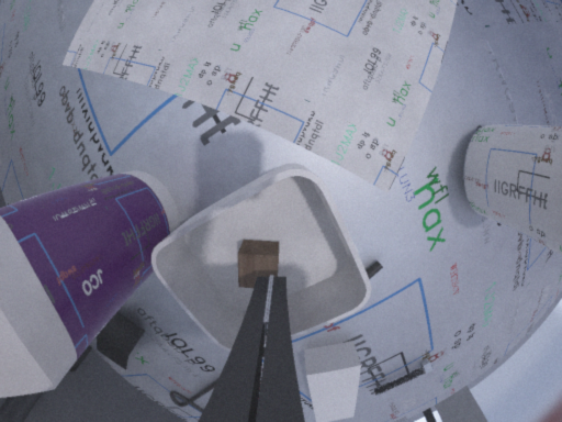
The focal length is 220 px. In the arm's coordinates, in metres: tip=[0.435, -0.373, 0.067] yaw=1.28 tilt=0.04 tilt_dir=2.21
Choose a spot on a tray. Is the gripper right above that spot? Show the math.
Tray: pixel (302, 255)
Going straight down, the gripper lands at: (272, 275)
Offset right in the picture ≈ 0.018 m
Offset up in the picture ≈ 0.000 m
Picture right, in the arm's axes = (cos(yaw), sin(yaw)) = (cos(1.28), sin(1.28)) = (0.287, 0.958)
Picture up, in the arm's axes = (-sin(yaw), cos(yaw)) = (-0.958, 0.287)
Move = offset right · picture right + offset up · picture up = 0.018 · (0.287, 0.958) + 0.000 · (-0.958, 0.287) = (0.005, 0.017) m
Target = tip + move = (0.435, -0.373) + (0.005, 0.017) = (0.440, -0.356) m
Length of the move = √(0.005² + 0.017²) = 0.018 m
Lined up (within 0.02 m)? 0.018 < 0.02, so yes
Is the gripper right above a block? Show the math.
Block: pixel (257, 261)
Going straight down, the gripper lands at: (272, 275)
Offset right in the picture ≈ -0.008 m
Offset up in the picture ≈ 0.009 m
Picture right, in the arm's axes = (cos(yaw), sin(yaw)) = (cos(1.28), sin(1.28)) = (0.287, 0.958)
Picture up, in the arm's axes = (-sin(yaw), cos(yaw)) = (-0.958, 0.287)
Move = offset right · picture right + offset up · picture up = -0.008 · (0.287, 0.958) + 0.009 · (-0.958, 0.287) = (-0.011, -0.005) m
Target = tip + move = (0.435, -0.373) + (-0.011, -0.005) = (0.424, -0.378) m
Length of the move = √((-0.011)² + (-0.005)²) = 0.012 m
Lined up (within 0.02 m)? 0.012 < 0.02, so yes
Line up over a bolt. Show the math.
Bolt: pixel (411, 375)
Going straight down, the gripper lands at: (272, 275)
Offset right in the picture ≈ 0.148 m
Offset up in the picture ≈ -0.169 m
Picture right, in the arm's axes = (cos(yaw), sin(yaw)) = (cos(1.28), sin(1.28)) = (0.287, 0.958)
Picture up, in the arm's axes = (-sin(yaw), cos(yaw)) = (-0.958, 0.287)
Move = offset right · picture right + offset up · picture up = 0.148 · (0.287, 0.958) + (-0.169) · (-0.958, 0.287) = (0.204, 0.093) m
Target = tip + move = (0.435, -0.373) + (0.204, 0.093) = (0.639, -0.280) m
Length of the move = √(0.204² + 0.093²) = 0.224 m
Lined up before the move (within 0.02 m)? 0.224 ≥ 0.02, so no
